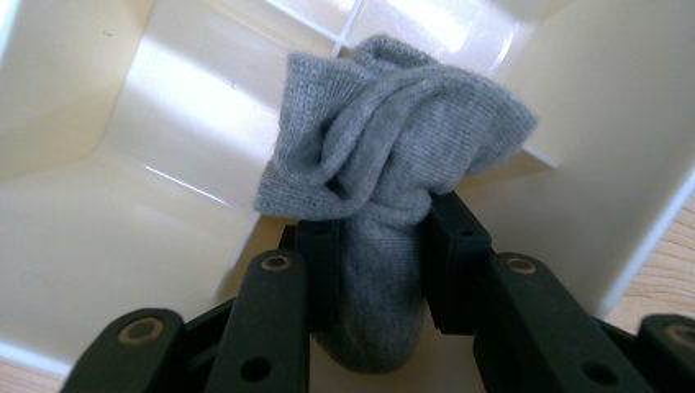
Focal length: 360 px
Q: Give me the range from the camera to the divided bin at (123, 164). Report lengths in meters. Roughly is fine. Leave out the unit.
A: 0.12
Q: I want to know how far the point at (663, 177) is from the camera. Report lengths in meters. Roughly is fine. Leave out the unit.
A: 0.06
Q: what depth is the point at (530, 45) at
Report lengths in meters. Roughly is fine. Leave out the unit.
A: 0.12
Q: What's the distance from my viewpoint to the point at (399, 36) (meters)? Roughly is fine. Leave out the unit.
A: 0.12
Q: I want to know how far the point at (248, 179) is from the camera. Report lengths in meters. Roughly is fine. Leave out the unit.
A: 0.13
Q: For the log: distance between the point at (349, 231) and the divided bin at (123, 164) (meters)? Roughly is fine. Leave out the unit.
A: 0.08
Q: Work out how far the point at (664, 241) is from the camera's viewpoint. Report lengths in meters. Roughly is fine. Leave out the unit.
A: 0.15
